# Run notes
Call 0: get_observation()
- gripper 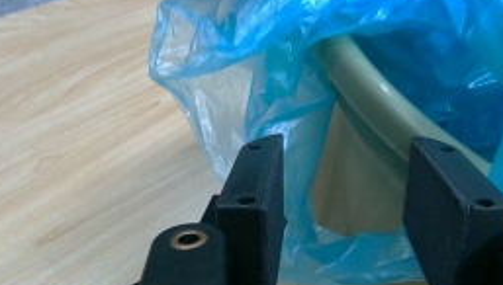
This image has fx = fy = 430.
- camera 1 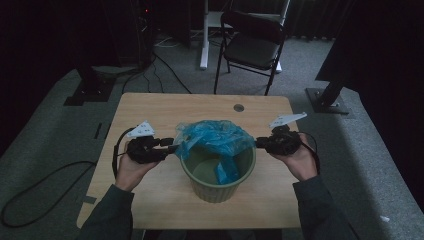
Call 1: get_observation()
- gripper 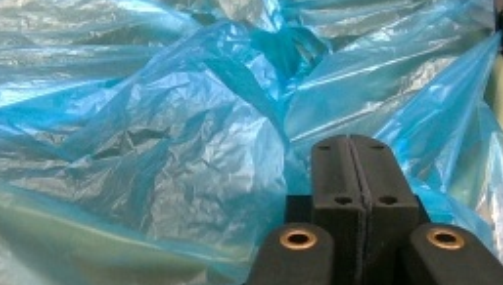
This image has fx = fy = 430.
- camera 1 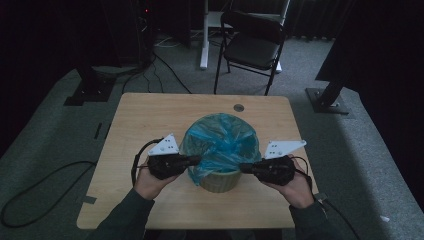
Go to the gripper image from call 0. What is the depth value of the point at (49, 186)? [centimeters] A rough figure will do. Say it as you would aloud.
Thirty-two centimetres

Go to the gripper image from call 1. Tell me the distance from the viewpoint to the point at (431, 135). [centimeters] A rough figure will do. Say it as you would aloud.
Thirteen centimetres

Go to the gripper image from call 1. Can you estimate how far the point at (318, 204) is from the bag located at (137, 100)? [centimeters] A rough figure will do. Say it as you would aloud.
Six centimetres

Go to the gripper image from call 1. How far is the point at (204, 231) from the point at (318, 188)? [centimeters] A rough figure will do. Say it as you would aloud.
Three centimetres

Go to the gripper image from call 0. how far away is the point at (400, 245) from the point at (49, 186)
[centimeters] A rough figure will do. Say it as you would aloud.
Twenty-seven centimetres

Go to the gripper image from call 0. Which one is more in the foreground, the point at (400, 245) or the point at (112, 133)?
The point at (400, 245)

